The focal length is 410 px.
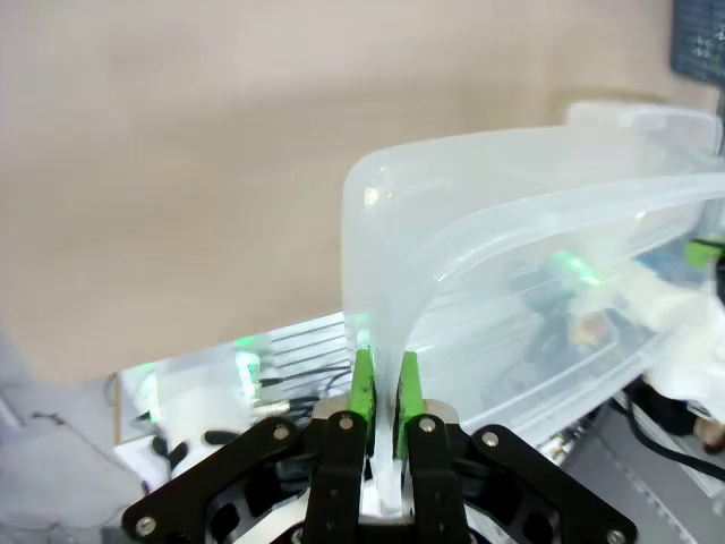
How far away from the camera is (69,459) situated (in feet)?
4.79

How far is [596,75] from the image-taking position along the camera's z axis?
1.395 ft

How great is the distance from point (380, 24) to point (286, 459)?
13.52 inches

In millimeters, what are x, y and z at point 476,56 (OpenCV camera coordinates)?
(114, -221, 358)

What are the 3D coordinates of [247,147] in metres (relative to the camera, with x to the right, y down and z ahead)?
(-0.098, -0.110, 0.328)

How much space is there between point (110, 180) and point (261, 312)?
204 millimetres

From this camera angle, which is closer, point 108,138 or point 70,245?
point 108,138

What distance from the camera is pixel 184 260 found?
1.173ft

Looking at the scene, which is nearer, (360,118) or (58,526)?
(360,118)

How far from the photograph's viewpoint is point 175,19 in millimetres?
247

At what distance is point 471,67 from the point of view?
1.194ft

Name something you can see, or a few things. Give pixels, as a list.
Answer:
- thin wall (510, 227)

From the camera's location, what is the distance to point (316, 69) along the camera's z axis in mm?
314

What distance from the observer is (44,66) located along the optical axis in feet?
0.71

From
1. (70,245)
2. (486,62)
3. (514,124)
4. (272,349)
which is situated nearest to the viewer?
(70,245)

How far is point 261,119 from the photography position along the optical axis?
31.9 cm

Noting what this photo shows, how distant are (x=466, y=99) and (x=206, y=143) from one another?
0.25 meters

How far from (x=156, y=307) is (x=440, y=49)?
0.37m
